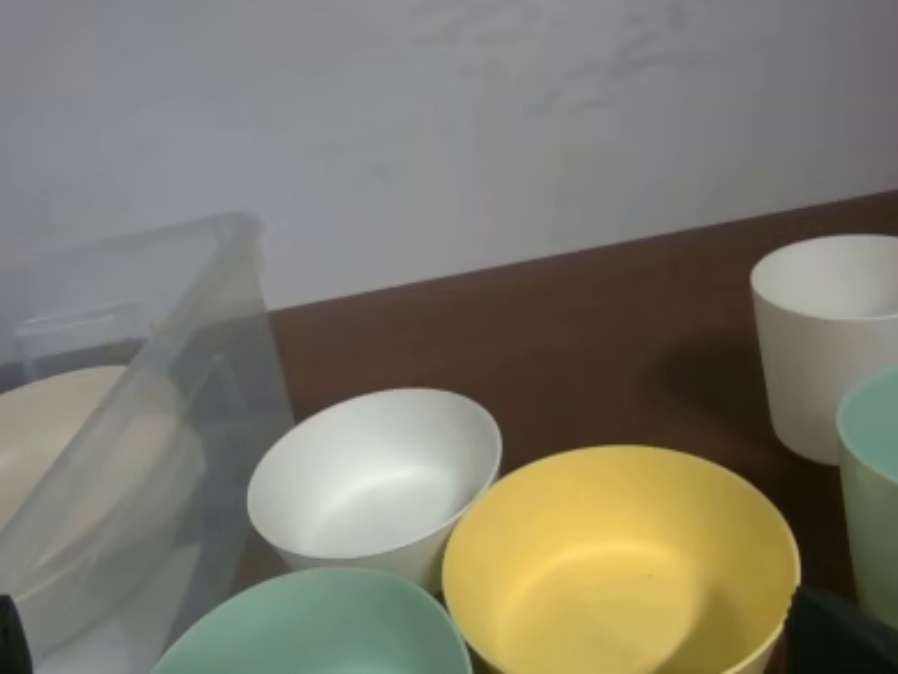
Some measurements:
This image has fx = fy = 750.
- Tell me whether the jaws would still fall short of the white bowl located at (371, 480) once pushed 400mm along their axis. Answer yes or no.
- No
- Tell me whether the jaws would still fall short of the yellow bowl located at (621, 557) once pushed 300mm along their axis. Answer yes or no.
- No
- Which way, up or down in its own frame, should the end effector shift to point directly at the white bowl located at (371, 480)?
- Down
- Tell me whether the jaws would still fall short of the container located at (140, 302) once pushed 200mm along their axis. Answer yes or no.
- Yes
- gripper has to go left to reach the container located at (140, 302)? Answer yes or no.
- Yes
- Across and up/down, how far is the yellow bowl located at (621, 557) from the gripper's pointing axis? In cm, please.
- 9.8cm to the right / 13.6cm down
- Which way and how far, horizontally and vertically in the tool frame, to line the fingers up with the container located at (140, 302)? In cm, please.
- 14.7cm to the left / 8.0cm down
